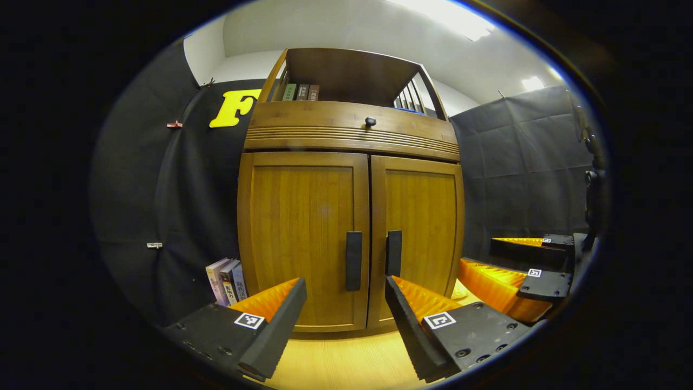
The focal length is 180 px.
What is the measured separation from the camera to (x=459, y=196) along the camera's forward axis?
40.4 cm

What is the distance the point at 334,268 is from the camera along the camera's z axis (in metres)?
0.34

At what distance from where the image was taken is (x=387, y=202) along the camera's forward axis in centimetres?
36.7

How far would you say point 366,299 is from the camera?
1.141 ft

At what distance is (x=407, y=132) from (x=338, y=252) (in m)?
0.36

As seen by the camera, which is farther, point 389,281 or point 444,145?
point 444,145

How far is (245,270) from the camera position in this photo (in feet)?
0.98

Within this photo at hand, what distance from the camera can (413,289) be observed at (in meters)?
0.12

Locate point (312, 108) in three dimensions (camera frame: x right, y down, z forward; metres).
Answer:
(-0.079, -0.247, 0.362)

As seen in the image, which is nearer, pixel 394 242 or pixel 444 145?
pixel 394 242

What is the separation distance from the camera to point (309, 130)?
352mm

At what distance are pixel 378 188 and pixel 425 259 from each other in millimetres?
237

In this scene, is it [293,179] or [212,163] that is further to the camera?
[212,163]

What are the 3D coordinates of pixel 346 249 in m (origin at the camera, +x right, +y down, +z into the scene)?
(0.002, 0.116, 0.333)

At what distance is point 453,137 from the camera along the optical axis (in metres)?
0.41

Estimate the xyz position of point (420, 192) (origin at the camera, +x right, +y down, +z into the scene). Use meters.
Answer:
(0.181, -0.016, 0.384)

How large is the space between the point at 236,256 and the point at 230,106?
92.6 centimetres

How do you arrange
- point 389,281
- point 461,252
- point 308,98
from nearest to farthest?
1. point 389,281
2. point 461,252
3. point 308,98

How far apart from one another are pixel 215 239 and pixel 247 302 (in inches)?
31.43

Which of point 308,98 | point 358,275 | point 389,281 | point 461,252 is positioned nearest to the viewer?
point 389,281

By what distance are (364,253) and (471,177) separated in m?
1.22

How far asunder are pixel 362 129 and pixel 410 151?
0.13 meters

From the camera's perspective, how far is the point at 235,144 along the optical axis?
0.71 m
